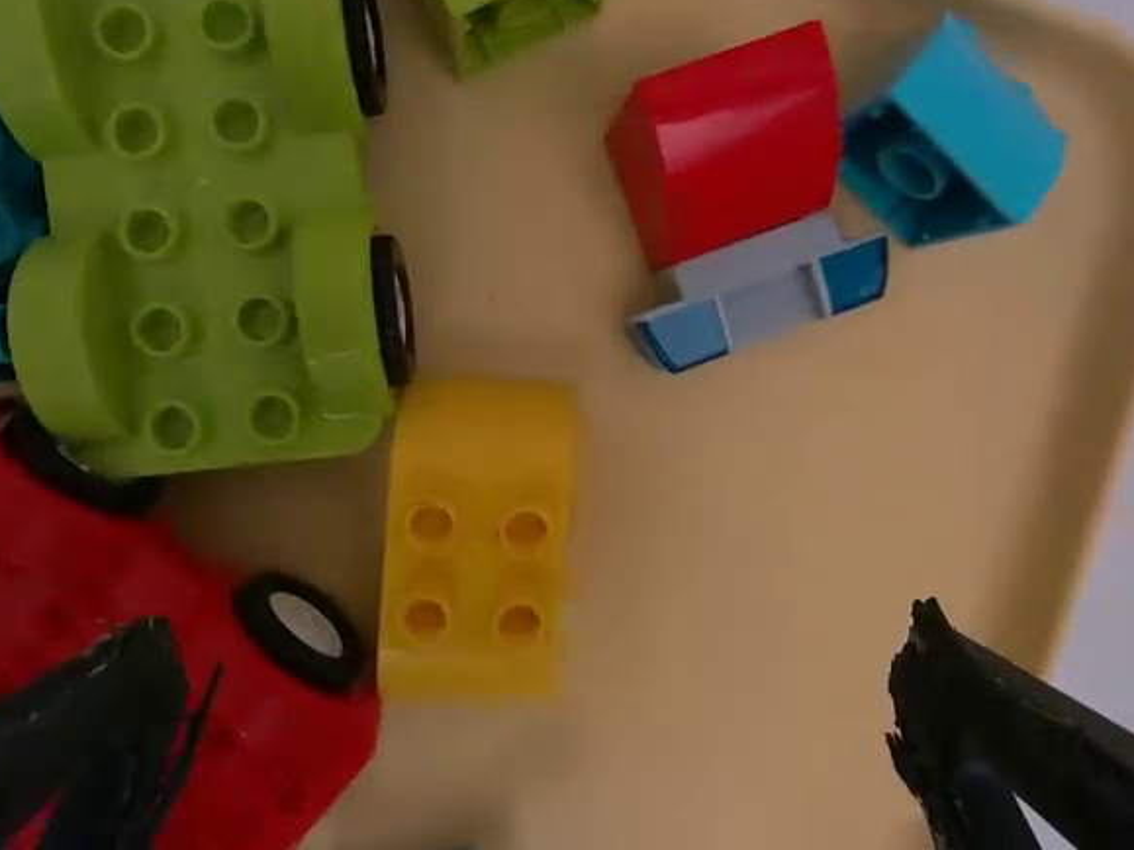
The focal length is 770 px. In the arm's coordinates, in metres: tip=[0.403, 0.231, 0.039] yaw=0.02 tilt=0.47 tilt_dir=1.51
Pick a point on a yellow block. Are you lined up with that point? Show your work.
Yellow block: pixel (476, 543)
Where the gripper would land: (526, 585)
Gap right in the picture: about -0.009 m
Gap up in the picture: about 0.007 m
Picture right, in the arm's axes = (cos(yaw), sin(yaw)) = (cos(0.02), sin(0.02)) = (1.000, 0.020)
Picture up, in the arm's axes = (-sin(yaw), cos(yaw)) = (-0.020, 1.000)
Move = gap right * picture right + gap up * picture up = -0.009 * (1.000, 0.020) + 0.007 * (-0.020, 1.000) = (-0.009, 0.007) m
New position = tip + move = (0.403, 0.231) + (-0.009, 0.007) = (0.394, 0.238) m
Distance to move = sqrt((-0.009)^2 + 0.007^2) = 0.011 m
Lined up (within 0.02 m)? 0.011 < 0.02, so yes
